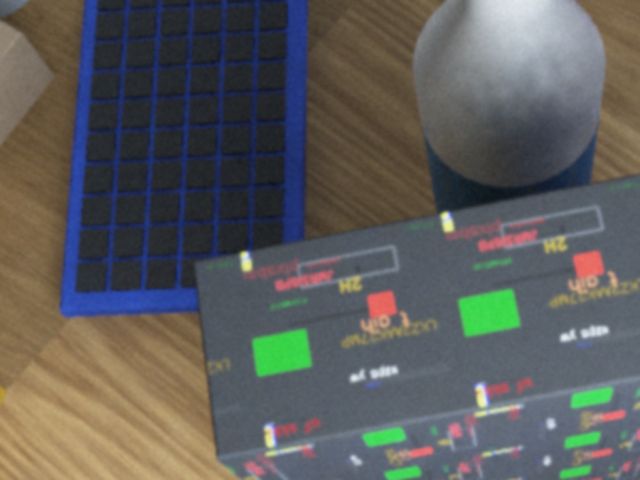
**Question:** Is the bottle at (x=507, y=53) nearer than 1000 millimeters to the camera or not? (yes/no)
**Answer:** yes

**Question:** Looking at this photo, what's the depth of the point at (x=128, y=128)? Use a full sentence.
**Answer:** From the lens, the point at (x=128, y=128) is about 709 millimeters away.

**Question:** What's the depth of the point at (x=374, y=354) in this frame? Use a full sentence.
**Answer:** The camera sees the point at (x=374, y=354) at a depth of 330 millimeters.

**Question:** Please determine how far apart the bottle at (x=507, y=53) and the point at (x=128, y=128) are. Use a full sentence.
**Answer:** The distance of the bottle at (x=507, y=53) from the point at (x=128, y=128) is about 311 millimeters.

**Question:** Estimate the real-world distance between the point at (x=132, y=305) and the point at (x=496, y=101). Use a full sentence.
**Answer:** The actual distance between the point at (x=132, y=305) and the point at (x=496, y=101) is close to 277 millimeters.

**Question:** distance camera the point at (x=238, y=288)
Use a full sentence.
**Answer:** In camera coordinates, the point at (x=238, y=288) has a depth of 342 millimeters.

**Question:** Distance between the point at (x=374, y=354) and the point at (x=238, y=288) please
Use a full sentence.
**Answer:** The actual distance between the point at (x=374, y=354) and the point at (x=238, y=288) is close to 42 millimeters.

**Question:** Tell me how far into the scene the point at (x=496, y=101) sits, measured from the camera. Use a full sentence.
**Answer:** Measured from the camera, the point at (x=496, y=101) is 468 millimeters away.

